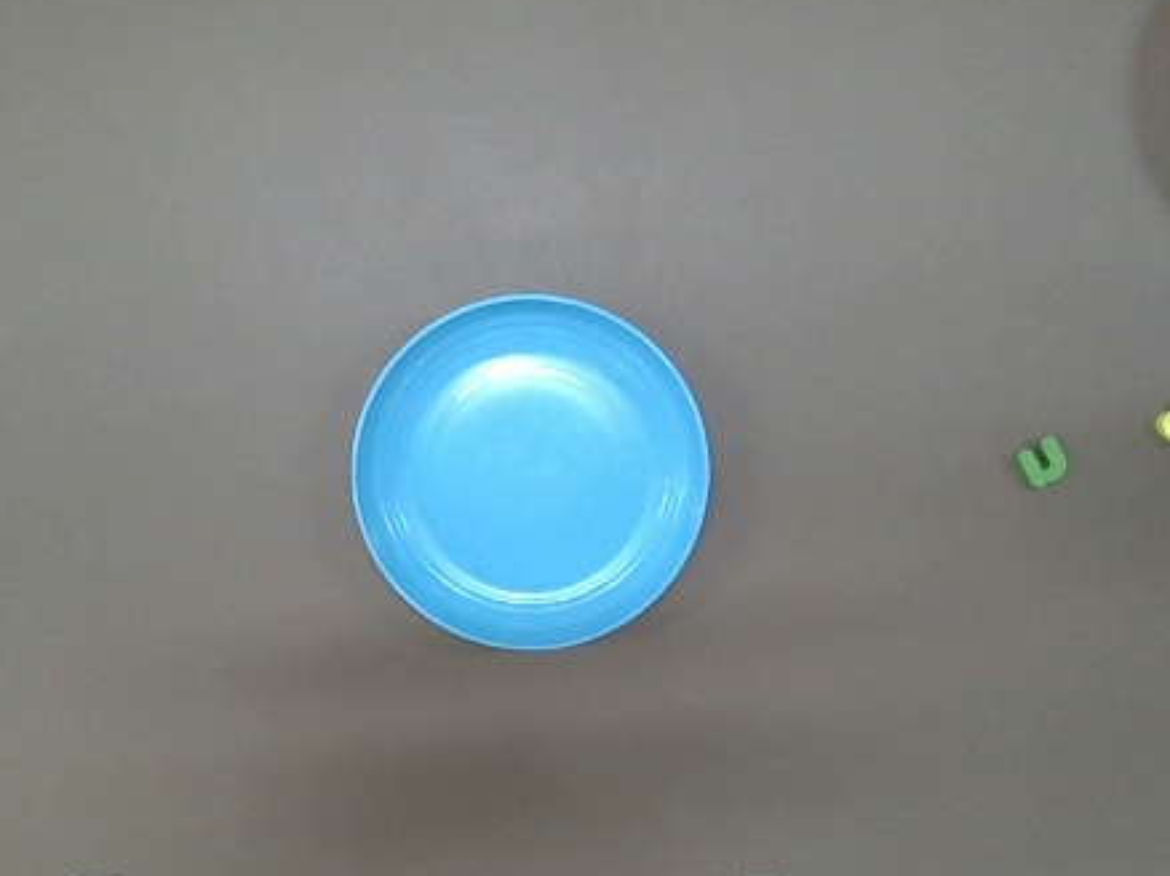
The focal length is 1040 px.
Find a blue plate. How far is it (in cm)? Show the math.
Pixel: (530, 471)
Endpoints: (353, 471), (709, 471)
Span in the image = 709 - 353 = 356 px
Actual span ≈ 19.7 cm
Distance from the camera = focal length * actual span / span in the image = 1040 * 19.7 / 356 = 57.6 cm
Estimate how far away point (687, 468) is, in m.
0.58
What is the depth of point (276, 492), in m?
0.60
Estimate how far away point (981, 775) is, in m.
0.61
